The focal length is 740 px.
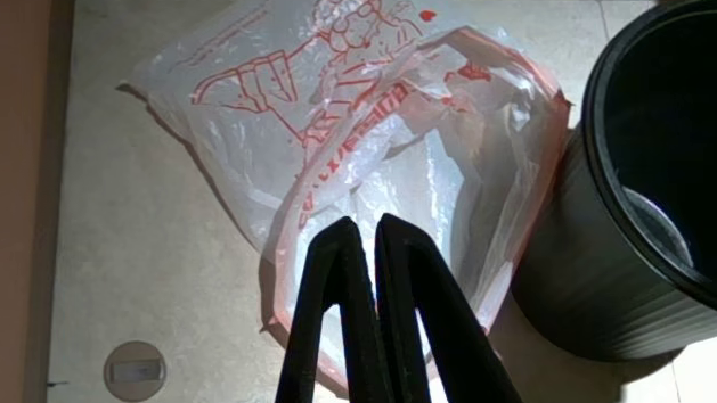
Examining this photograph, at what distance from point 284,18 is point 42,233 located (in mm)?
351

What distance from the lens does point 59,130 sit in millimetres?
808

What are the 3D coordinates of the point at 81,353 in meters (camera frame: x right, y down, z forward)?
(-0.275, 0.150, 0.721)

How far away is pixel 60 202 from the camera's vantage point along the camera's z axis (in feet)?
2.605

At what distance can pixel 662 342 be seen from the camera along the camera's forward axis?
64.9cm

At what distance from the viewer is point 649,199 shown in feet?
2.825

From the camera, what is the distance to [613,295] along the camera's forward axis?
23.50 inches

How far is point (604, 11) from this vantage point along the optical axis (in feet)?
3.420

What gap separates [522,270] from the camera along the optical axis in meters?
0.754

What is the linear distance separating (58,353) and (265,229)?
241mm

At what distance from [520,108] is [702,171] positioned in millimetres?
220

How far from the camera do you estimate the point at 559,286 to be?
2.235 ft

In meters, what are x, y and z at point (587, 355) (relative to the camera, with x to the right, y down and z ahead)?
(0.228, 0.156, 0.767)

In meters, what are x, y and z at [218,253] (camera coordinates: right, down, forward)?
(-0.151, 0.055, 0.795)

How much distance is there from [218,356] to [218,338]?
0.063 ft

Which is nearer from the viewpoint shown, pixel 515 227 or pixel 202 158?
pixel 515 227

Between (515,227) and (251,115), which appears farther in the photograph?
(251,115)

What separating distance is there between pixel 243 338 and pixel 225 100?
9.81 inches

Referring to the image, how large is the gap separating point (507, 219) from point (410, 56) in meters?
0.186

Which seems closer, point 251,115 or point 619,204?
point 619,204

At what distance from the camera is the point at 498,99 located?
2.318 ft

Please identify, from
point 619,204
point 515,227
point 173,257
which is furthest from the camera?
point 173,257

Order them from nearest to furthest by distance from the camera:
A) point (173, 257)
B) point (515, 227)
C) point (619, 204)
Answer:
1. point (619, 204)
2. point (515, 227)
3. point (173, 257)
